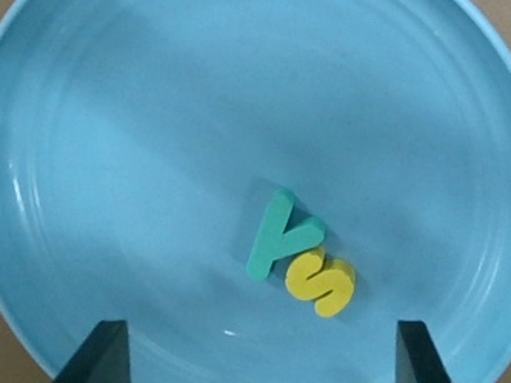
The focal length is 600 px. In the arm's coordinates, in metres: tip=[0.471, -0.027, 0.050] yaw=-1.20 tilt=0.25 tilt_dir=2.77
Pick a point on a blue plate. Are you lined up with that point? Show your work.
Blue plate: pixel (217, 54)
Going straight down, the gripper lands at: (291, 260)
Gap right in the image ~ -0.026 m
Gap up in the image ~ 0.070 m
Image right, in the arm's axes = (cos(yaw), sin(yaw)) = (cos(-1.20), sin(-1.20)) = (0.362, -0.932)
Image up, in the arm's axes = (-sin(yaw), cos(yaw)) = (0.932, 0.362)
Move = gap right * image right + gap up * image up = -0.026 * (0.362, -0.932) + 0.070 * (0.932, 0.362) = (0.056, 0.050) m
Target = tip + move = (0.471, -0.027) + (0.056, 0.050) = (0.527, 0.023) m
Length of the move = sqrt(0.056**2 + 0.050**2) = 0.075 m
Lined up (within 0.02 m)? 0.075 >= 0.02, so no
